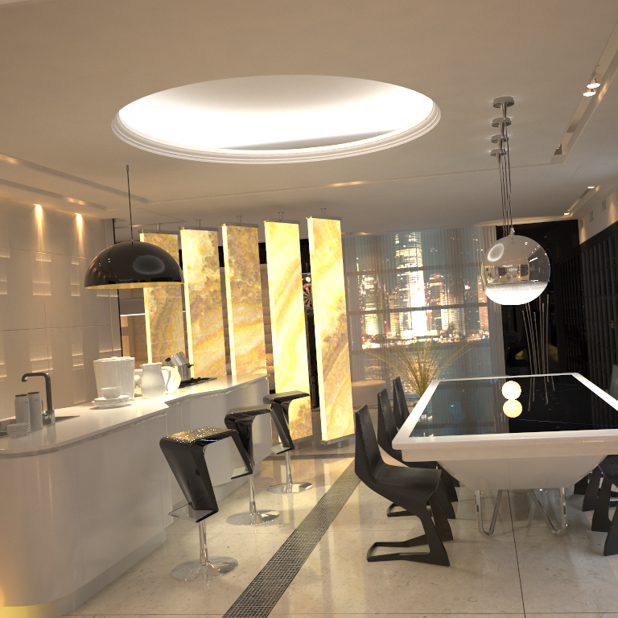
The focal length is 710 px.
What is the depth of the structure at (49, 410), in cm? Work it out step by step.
Opposite edges: (38, 371), (44, 424)
Physical size: about 30.7 cm
Apparent size = sqrt((44 - 38)^2 + (424 - 371)^2) = 53 px
Distance = focal length * physical size / apparent size = 710 * 30.7 / 53 = 411.3 cm
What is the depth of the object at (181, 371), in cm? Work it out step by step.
Opposite edges: (162, 366), (193, 365)
Physical size: about 27.9 cm
Apparent size = sqrt((193 - 162)^2 + (366 - 365)^2) = 31 px
Distance = focal length * physical size / apparent size = 710 * 27.9 / 31 = 639.0 cm
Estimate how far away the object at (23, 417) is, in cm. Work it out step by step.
Opposite edges: (21, 394), (21, 434)
Physical size: about 22.1 cm
Apparent size = 434 - 394 = 40 px
Distance = focal length * physical size / apparent size = 710 * 22.1 / 40 = 392.3 cm
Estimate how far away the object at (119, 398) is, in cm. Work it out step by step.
Opposite edges: (93, 399), (129, 398)
Physical size: about 24.8 cm
Apparent size = sqrt((129 - 93)^2 + (399 - 398)^2) = 36 px
Distance = focal length * physical size / apparent size = 710 * 24.8 / 36 = 489.1 cm
